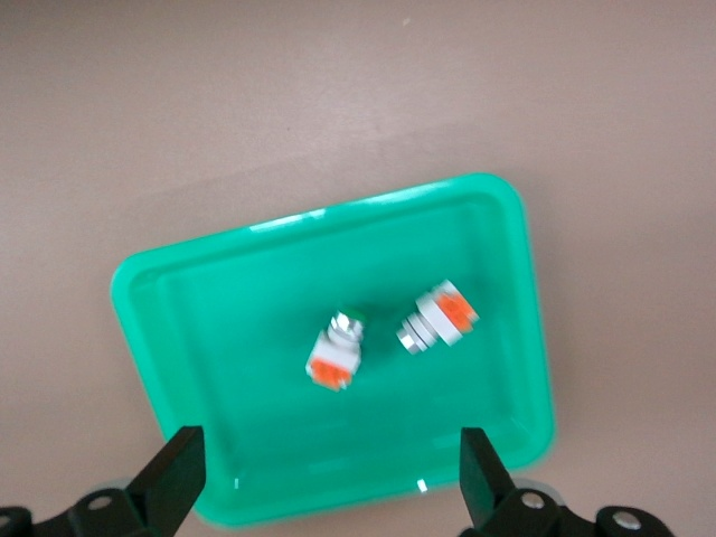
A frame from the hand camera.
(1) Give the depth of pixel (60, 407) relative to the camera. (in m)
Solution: About 0.40 meters.
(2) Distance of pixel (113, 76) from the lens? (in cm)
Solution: 33 centimeters, roughly.
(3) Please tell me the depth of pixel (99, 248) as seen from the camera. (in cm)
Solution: Approximately 36 centimeters.
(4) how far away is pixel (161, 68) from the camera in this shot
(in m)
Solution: Approximately 0.33 meters.
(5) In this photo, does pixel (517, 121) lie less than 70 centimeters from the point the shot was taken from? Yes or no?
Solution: yes
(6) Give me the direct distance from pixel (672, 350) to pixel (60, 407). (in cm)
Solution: They're about 56 centimeters apart.
